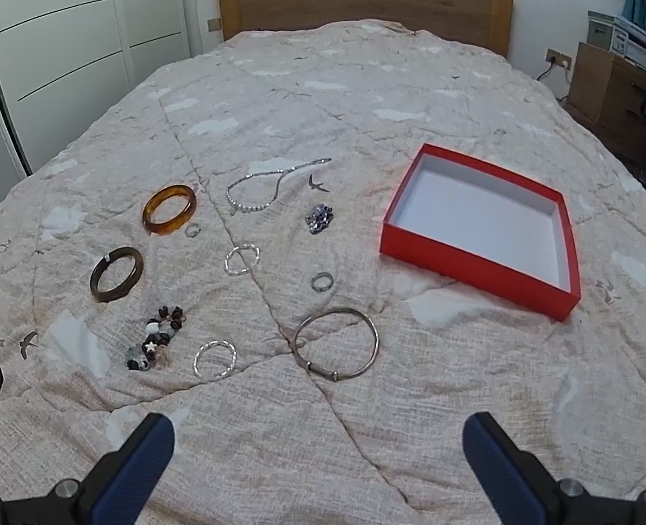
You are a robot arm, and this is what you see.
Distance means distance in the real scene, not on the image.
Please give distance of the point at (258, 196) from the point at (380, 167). 17.0cm
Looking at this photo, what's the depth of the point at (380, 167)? 45.6cm
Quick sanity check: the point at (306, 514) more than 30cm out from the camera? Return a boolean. false
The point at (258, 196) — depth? 41.2cm
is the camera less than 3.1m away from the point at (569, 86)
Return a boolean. true
